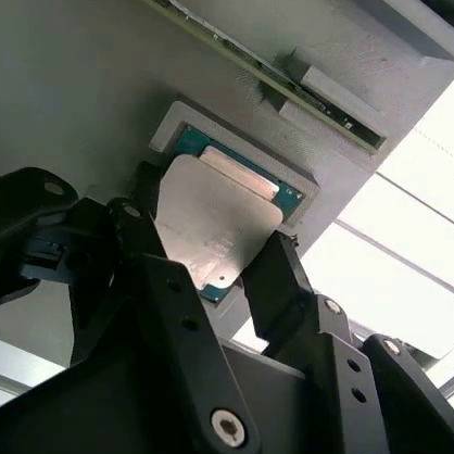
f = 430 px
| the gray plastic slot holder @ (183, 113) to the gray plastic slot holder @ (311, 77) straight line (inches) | 1.5 |
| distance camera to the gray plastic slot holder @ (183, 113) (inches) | 5.2 |
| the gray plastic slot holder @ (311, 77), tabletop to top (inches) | 1.2 |
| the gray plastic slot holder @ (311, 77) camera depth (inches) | 4.5 |
